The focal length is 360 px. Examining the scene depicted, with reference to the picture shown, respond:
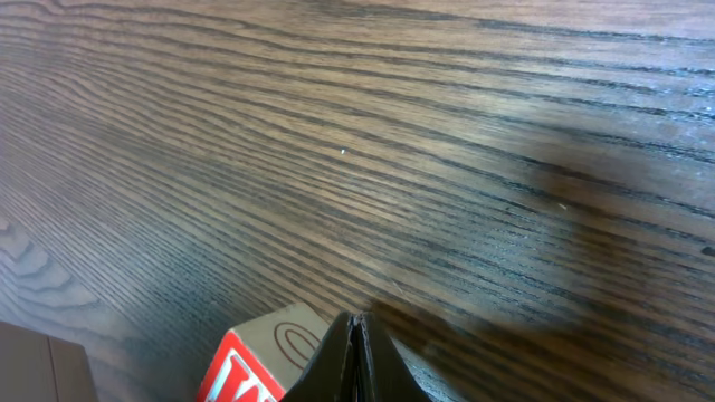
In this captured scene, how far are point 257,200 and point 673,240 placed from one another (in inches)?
4.50

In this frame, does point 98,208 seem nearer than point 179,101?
No

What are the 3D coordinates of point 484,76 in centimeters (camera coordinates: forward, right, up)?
(9.0, 3.2, 3.1)

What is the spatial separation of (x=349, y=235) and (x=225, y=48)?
8.9 centimetres

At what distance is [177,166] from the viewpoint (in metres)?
0.154

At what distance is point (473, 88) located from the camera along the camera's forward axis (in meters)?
0.091

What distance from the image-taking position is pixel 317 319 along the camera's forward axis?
0.368 ft

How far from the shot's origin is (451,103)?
94 millimetres

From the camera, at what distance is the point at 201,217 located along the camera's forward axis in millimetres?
146

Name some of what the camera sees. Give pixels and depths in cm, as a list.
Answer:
- red block [251,369]: 8.9 cm

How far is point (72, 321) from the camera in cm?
20.7

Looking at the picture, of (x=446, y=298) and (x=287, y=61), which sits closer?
(x=446, y=298)

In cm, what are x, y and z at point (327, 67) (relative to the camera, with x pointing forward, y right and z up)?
(11.4, -0.8, 4.2)

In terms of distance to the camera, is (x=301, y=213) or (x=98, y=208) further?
(x=98, y=208)

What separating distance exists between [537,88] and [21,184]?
0.315 meters

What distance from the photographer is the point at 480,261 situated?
9.0cm

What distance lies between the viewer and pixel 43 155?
0.226 meters

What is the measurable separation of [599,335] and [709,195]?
1.37 inches
